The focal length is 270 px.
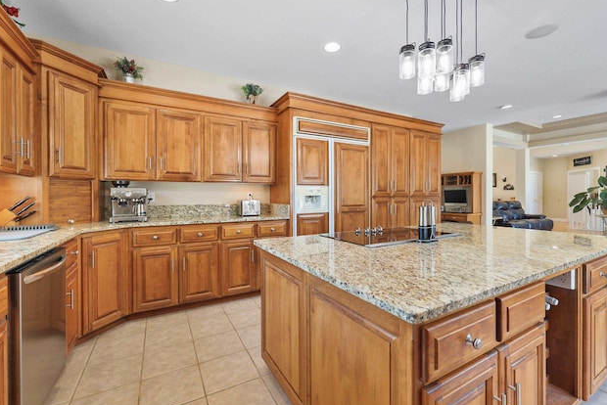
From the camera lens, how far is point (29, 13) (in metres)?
2.29

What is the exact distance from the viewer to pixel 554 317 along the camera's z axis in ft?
5.00

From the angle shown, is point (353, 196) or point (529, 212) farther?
point (529, 212)

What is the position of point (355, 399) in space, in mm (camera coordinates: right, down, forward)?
(188, 708, 959)

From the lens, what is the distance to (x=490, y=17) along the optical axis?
2.35 m

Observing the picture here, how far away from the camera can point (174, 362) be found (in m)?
1.94

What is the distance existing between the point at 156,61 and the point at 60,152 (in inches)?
60.8

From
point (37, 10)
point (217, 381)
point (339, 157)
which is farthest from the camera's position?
point (339, 157)

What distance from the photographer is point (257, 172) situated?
11.2 ft

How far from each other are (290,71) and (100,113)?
2.13 meters

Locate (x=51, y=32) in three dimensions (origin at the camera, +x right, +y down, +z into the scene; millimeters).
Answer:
(-2438, -1642, 2577)

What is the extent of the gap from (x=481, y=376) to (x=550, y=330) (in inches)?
42.3

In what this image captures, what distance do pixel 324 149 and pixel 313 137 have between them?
0.21 m

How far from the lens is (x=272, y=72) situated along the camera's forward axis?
341 cm

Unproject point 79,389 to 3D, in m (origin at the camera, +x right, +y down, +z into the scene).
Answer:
(-1.39, 1.17, 1.65)

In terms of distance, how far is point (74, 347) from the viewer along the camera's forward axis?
2.10 metres

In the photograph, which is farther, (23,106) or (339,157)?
(339,157)

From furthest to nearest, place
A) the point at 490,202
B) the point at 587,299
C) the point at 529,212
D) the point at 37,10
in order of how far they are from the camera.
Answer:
the point at 529,212 → the point at 490,202 → the point at 37,10 → the point at 587,299

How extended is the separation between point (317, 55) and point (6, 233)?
3.05m

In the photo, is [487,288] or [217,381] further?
[217,381]

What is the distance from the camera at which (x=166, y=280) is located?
2698 mm

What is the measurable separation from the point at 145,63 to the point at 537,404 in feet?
14.0

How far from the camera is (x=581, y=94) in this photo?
4.15 m
